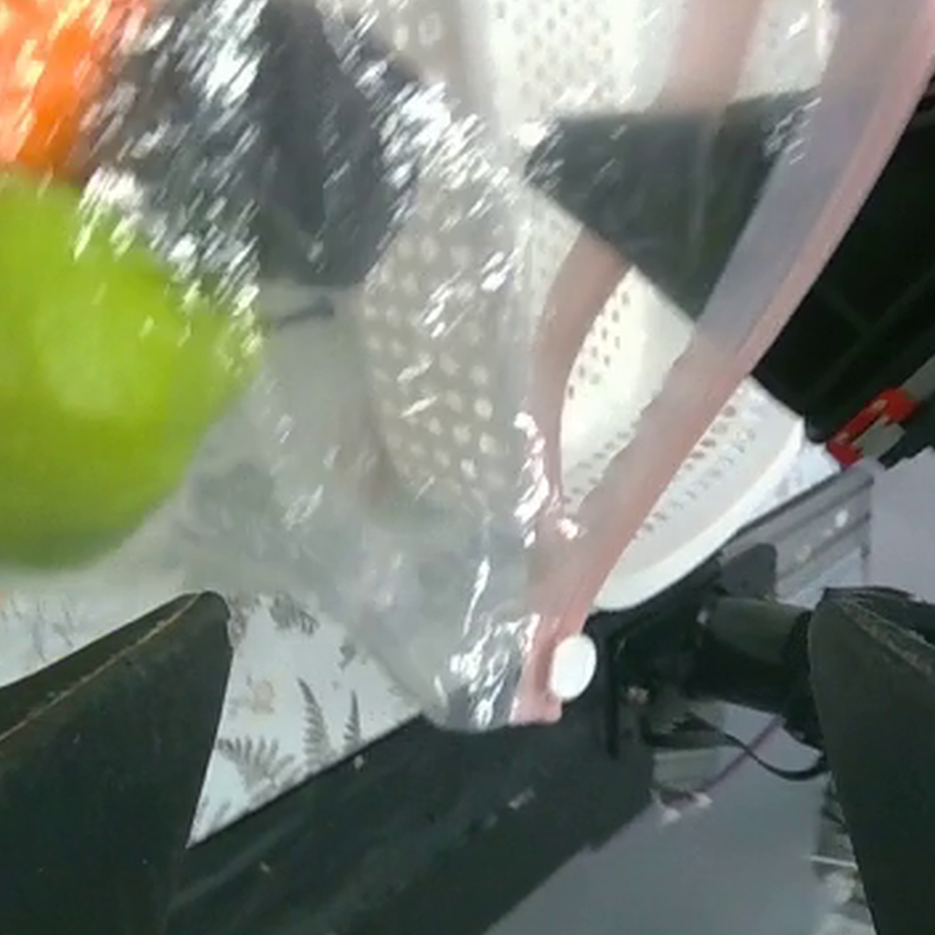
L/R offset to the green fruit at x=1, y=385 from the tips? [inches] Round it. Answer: 3 left
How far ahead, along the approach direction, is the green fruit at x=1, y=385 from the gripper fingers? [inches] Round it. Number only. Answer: 1
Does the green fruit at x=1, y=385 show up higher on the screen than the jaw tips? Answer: yes
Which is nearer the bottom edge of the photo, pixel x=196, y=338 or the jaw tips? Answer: the jaw tips
